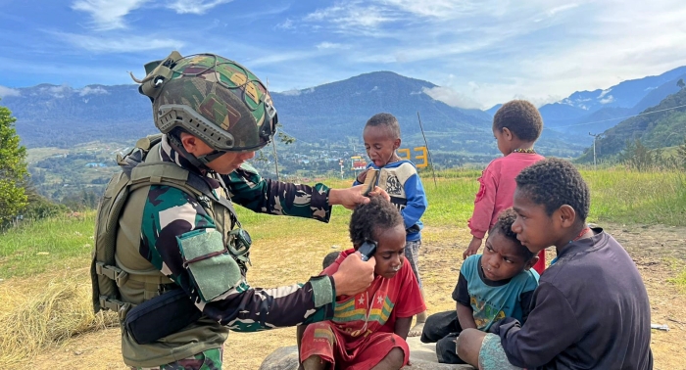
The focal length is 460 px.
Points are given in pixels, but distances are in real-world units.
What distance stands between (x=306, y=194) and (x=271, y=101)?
0.96 metres

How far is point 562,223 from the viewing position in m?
2.26

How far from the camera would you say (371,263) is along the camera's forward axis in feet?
7.06

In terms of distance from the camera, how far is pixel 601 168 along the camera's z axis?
61.9 ft

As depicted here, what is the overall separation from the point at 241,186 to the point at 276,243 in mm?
7420

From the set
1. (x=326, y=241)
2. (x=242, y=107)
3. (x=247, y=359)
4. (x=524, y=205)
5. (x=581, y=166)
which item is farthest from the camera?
(x=581, y=166)

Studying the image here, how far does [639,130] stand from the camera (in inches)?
3071

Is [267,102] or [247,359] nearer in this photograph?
[267,102]

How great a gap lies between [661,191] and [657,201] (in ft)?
2.35

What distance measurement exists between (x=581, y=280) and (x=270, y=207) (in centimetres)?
179

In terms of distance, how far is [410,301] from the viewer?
2.75 metres

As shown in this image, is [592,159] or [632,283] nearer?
[632,283]

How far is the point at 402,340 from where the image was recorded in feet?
8.47

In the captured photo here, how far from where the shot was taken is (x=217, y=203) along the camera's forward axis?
7.00 feet

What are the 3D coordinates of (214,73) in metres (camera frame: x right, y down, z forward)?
(-0.55, -0.47, 1.94)

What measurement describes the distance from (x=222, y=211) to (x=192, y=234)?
36 cm

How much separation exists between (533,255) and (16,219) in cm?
1600

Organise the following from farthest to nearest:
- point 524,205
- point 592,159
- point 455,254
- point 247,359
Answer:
point 592,159 → point 455,254 → point 247,359 → point 524,205

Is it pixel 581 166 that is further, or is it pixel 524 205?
pixel 581 166

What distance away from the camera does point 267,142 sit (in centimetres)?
207

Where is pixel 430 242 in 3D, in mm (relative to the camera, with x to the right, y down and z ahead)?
(1812, 1184, 9477)

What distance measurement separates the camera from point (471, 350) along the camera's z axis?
8.54 feet

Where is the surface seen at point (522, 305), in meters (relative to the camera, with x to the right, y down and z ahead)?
(1.11, 0.75, 2.83)
